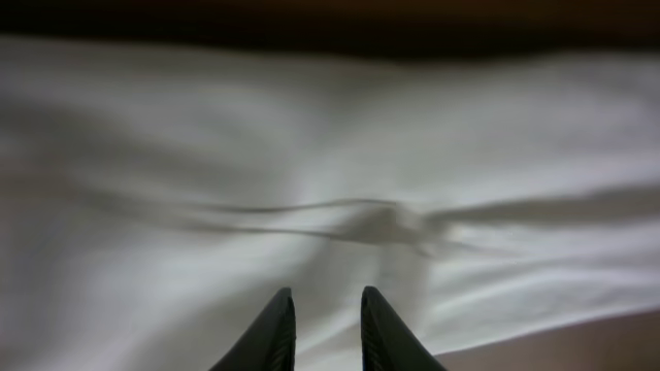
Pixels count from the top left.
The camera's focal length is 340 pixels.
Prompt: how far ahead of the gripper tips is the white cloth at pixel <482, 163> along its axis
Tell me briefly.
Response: Still 7 cm.

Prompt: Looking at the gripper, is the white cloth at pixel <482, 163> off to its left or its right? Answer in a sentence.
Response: I'm going with right.

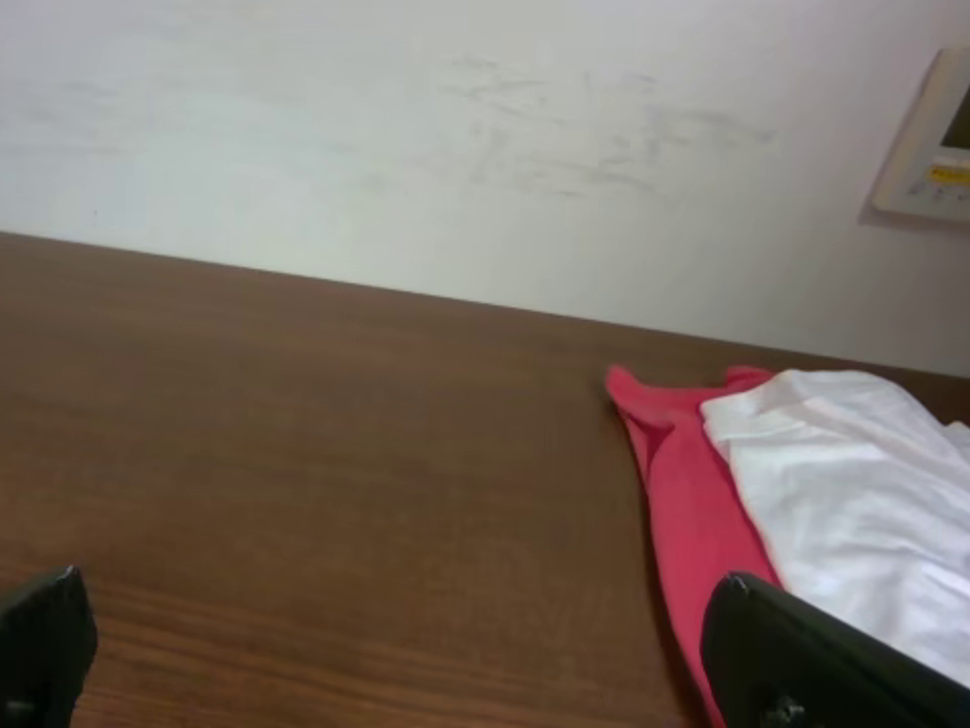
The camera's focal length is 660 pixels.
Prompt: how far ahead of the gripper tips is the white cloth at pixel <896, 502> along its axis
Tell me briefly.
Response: Still 24 cm.

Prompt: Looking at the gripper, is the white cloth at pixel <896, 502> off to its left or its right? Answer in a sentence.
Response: I'm going with right.

